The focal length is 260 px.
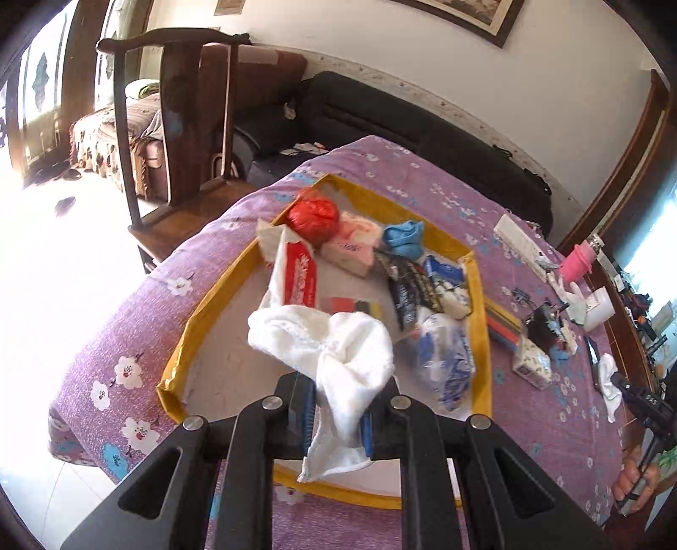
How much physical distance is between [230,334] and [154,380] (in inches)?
2.75

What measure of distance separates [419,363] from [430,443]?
135 millimetres

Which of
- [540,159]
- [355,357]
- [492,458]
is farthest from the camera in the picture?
[540,159]

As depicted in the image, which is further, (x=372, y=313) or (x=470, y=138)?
(x=470, y=138)

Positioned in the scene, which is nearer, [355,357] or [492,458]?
[492,458]

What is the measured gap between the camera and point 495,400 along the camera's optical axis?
0.231 meters

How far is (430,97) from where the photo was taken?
1.303 m

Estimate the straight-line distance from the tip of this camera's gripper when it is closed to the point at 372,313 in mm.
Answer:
100

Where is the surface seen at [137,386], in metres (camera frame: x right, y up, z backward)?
(-0.134, -0.068, -0.126)

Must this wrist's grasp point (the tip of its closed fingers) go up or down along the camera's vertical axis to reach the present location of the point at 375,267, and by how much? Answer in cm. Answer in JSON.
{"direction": "up", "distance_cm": 5.4}

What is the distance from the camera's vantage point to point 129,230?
1.726 feet

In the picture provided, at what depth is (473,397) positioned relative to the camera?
0.642ft

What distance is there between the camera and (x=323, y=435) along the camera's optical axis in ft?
0.304

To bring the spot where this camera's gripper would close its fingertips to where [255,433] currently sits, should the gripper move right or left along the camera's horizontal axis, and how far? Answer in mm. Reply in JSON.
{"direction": "left", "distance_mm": 23}

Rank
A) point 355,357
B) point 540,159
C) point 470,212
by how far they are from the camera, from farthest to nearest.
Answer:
point 540,159 > point 470,212 > point 355,357

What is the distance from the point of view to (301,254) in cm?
20.7

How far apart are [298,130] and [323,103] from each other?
238 mm

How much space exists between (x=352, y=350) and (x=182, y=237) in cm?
63.7

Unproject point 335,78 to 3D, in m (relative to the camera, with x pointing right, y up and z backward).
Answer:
(-0.012, 1.305, -1.275)

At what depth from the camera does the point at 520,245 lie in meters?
0.542

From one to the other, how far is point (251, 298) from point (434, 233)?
25.5cm

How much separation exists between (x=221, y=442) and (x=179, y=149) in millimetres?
733

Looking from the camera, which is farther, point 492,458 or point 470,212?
point 470,212

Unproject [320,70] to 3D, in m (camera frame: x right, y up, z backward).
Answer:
(-0.115, 1.509, -1.370)

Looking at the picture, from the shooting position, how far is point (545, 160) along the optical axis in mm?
1237

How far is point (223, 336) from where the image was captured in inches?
7.16

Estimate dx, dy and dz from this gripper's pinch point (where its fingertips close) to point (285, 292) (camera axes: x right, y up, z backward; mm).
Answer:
(-36, 29, -48)
